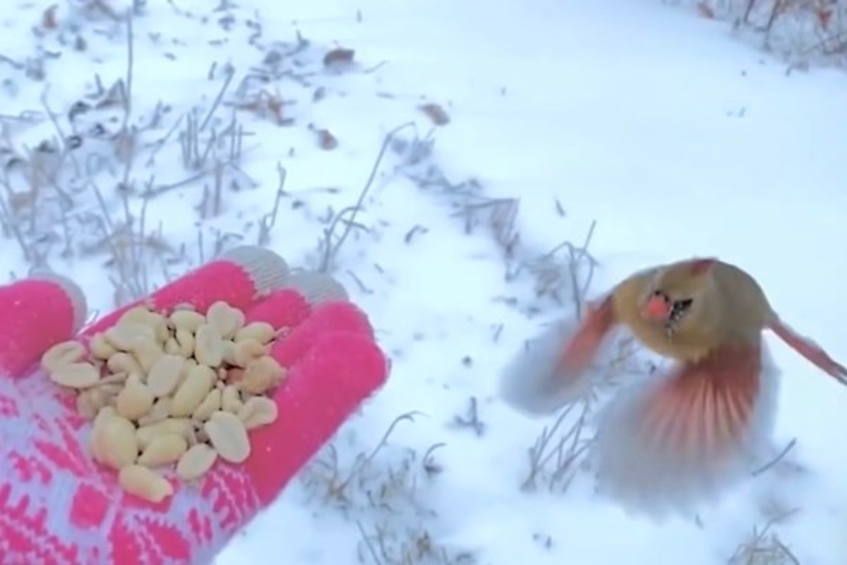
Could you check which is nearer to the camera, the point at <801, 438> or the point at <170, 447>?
The point at <170, 447>
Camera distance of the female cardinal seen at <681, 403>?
Roughly 1.34 meters
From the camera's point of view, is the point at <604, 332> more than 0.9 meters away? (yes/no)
Yes
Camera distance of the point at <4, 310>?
Roughly 1.50 meters
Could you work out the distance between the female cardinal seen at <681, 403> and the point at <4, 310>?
Roughly 0.45 meters
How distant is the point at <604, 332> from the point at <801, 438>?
Roughly 0.48 meters
